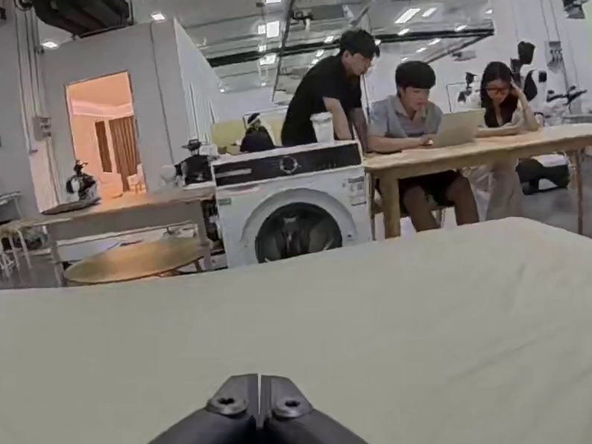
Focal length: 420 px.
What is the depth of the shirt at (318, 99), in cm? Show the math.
Actual span ≈ 49.7 cm
Opposite edges: (282, 126), (351, 76)
Span in the image = sqrt((351 - 282)^2 + (126 - 76)^2) = 85 px
Distance = focal length * actual span / span in the image = 420 * 49.7 / 85 = 245.6 cm
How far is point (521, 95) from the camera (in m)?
2.267
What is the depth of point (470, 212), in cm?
212.9
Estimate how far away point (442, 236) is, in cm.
110.7
